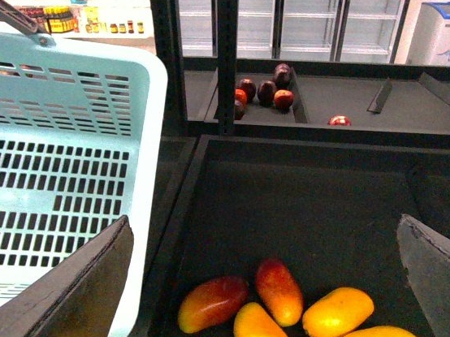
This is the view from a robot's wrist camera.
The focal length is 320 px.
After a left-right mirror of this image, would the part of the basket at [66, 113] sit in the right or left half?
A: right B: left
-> A
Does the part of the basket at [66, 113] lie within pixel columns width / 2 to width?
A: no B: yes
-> A
